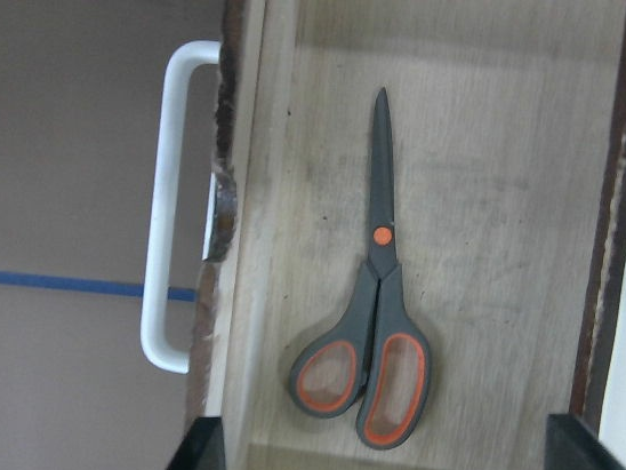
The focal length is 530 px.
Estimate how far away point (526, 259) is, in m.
0.28
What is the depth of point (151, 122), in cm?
40.3
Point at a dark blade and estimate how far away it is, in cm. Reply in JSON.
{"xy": [384, 260], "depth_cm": 28.0}
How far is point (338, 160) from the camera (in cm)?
28.6
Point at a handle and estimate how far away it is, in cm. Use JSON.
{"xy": [396, 391], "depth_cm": 28.7}
